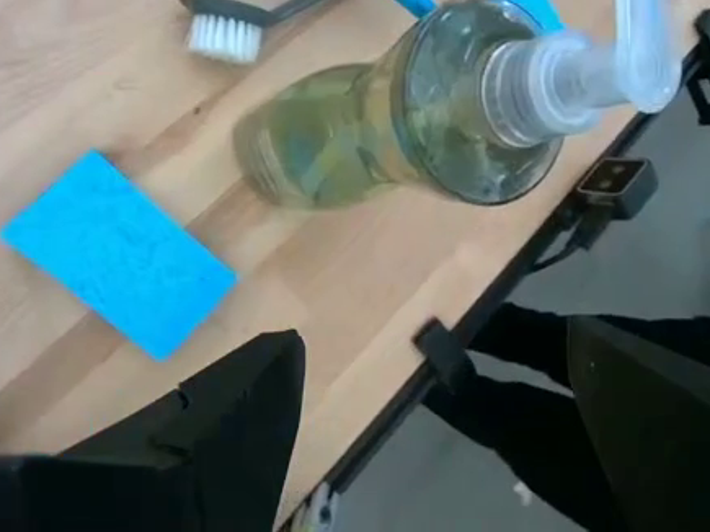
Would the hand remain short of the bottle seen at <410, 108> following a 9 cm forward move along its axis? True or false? False
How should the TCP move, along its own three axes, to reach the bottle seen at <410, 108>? 0.2 cm left, then 4.1 cm up, then 5.2 cm forward
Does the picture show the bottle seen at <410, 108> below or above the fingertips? Above
